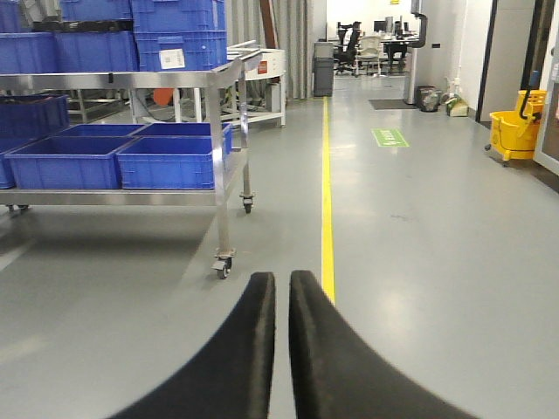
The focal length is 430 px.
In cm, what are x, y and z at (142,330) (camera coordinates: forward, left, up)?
(161.3, 50.3, -50.1)

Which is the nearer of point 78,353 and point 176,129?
point 78,353

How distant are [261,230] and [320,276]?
55.2 cm

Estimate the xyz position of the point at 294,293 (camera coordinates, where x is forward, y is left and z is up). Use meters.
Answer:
(0.103, -0.004, -0.023)

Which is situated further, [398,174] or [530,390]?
[398,174]

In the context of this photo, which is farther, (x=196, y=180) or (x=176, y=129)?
(x=176, y=129)

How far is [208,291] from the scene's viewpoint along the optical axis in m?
1.835

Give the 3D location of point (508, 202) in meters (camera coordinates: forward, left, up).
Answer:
(2.700, -1.422, -0.042)

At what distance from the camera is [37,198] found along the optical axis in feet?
6.205

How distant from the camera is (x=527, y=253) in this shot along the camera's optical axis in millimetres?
2099

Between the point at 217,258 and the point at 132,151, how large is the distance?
0.642 metres

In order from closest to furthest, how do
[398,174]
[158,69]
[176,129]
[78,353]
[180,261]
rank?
1. [78,353]
2. [158,69]
3. [180,261]
4. [176,129]
5. [398,174]

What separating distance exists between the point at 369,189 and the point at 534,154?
1253 mm

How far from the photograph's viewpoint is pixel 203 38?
67.01 inches

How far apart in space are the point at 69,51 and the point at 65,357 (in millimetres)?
1205

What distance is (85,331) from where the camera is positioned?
161.5 centimetres

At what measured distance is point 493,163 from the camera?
341.6cm

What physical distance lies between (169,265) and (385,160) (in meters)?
2.143

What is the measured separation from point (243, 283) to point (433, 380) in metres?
0.851

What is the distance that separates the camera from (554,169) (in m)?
2.898

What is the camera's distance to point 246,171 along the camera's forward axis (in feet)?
8.383

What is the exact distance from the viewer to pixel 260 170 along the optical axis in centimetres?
333.3

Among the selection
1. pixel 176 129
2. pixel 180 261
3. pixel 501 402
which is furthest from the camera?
pixel 176 129
